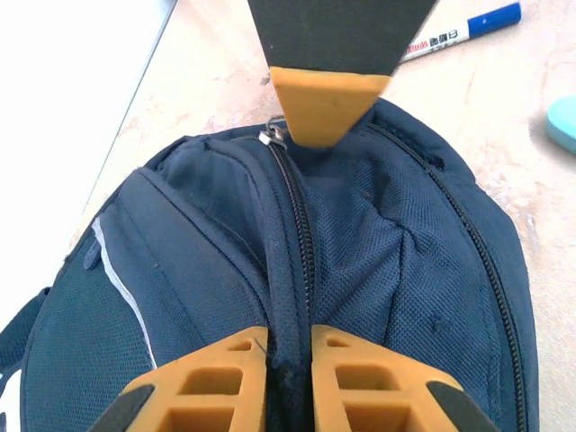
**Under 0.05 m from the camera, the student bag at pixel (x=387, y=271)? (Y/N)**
N.

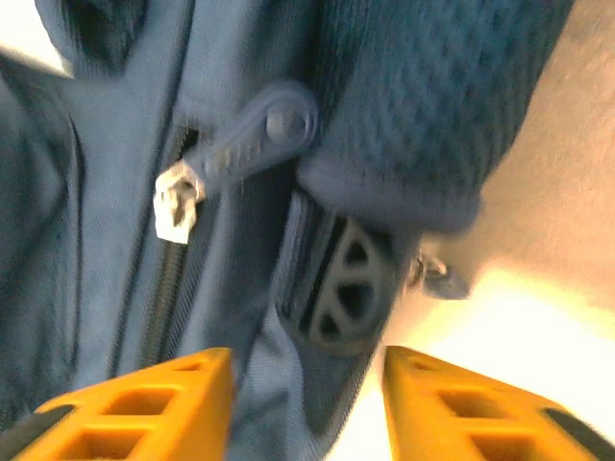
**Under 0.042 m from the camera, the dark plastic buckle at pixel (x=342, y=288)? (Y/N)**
N.

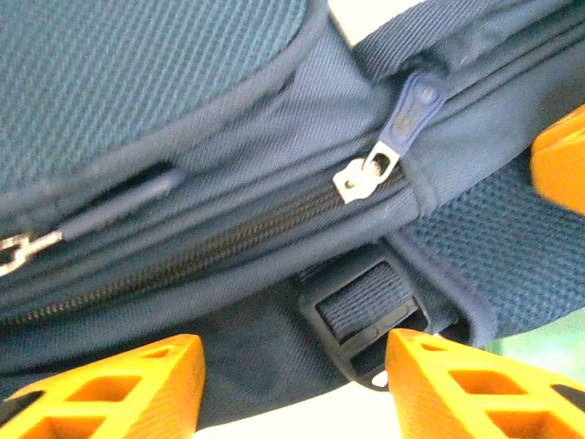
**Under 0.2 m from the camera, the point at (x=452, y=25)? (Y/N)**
Y.

